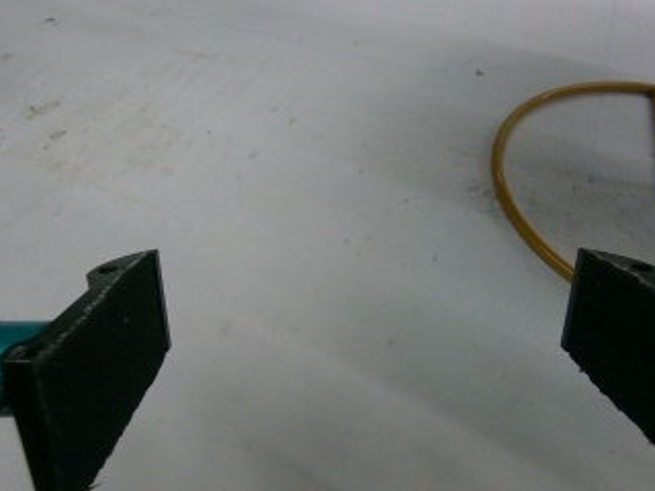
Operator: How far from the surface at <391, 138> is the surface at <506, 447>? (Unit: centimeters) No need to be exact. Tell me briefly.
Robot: About 15 centimetres, straight-line.
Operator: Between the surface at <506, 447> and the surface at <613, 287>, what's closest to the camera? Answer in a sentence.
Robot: It's the surface at <613, 287>.
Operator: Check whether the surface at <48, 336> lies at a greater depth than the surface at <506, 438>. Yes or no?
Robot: No.
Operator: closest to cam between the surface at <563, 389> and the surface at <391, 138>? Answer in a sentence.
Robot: It looks like the surface at <563, 389> is nearer.
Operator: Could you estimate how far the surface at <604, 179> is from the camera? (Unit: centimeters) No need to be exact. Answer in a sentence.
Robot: The surface at <604, 179> sits about 21 centimetres away.
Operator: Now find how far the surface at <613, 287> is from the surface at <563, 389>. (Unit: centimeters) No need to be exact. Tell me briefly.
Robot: About 8 centimetres.
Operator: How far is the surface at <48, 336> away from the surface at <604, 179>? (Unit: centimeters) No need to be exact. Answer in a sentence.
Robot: I get 23 centimetres.
